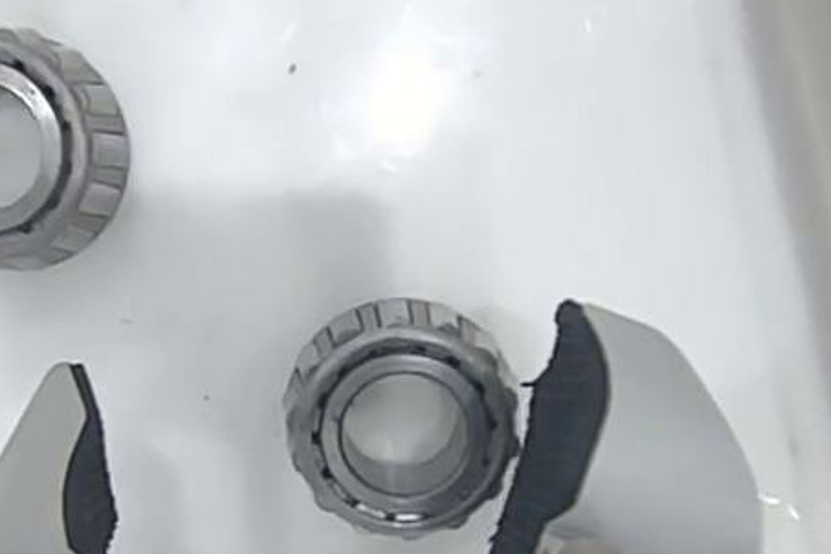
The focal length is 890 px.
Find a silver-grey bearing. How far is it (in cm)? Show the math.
Position in the image: (72, 193)
Opposite edges: (2, 30), (2, 266)
Apparent size = 266 - 30 = 236 px
Actual size: about 3.6 cm
Distance from the camera = focal length * actual size / apparent size = 890 * 3.6 / 236 = 13.6 cm
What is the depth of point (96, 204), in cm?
14.1
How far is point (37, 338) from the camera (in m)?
0.155
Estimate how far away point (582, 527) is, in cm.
9.3
